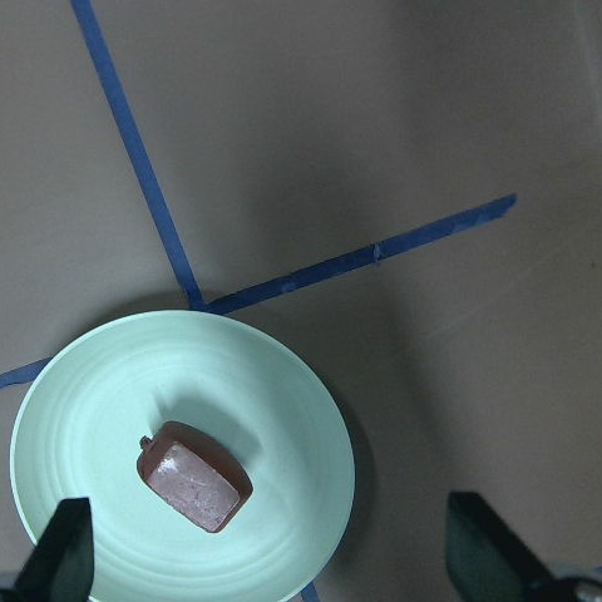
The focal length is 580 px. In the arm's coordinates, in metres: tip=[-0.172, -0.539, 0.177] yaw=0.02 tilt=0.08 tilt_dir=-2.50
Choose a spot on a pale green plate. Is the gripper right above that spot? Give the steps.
Pale green plate: pixel (87, 427)
Where the gripper would land: (263, 358)
Gap right in the picture: about -0.107 m
Gap up in the picture: about -0.045 m
Picture right, in the arm's axes = (cos(yaw), sin(yaw)) = (cos(0.02), sin(0.02)) = (1.000, 0.020)
Picture up, in the arm's axes = (-sin(yaw), cos(yaw)) = (-0.020, 1.000)
Move = gap right * picture right + gap up * picture up = -0.107 * (1.000, 0.020) + (-0.045) * (-0.020, 1.000) = (-0.106, -0.047) m
Goal = tip + move = (-0.172, -0.539) + (-0.106, -0.047) = (-0.278, -0.586) m
Length of the move = sqrt((-0.106)^2 + (-0.047)^2) = 0.116 m
Lined up (within 0.02 m)? 0.116 >= 0.02, so no
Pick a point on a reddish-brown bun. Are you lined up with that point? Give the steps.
Reddish-brown bun: pixel (193, 477)
Where the gripper would land: (263, 358)
Gap right in the picture: about -0.037 m
Gap up in the picture: about -0.057 m
Picture right, in the arm's axes = (cos(yaw), sin(yaw)) = (cos(0.02), sin(0.02)) = (1.000, 0.020)
Picture up, in the arm's axes = (-sin(yaw), cos(yaw)) = (-0.020, 1.000)
Move = gap right * picture right + gap up * picture up = -0.037 * (1.000, 0.020) + (-0.057) * (-0.020, 1.000) = (-0.036, -0.058) m
Goal = tip + move = (-0.172, -0.539) + (-0.036, -0.058) = (-0.208, -0.597) m
Length of the move = sqrt((-0.036)^2 + (-0.058)^2) = 0.068 m
Lined up (within 0.02 m)? 0.068 >= 0.02, so no
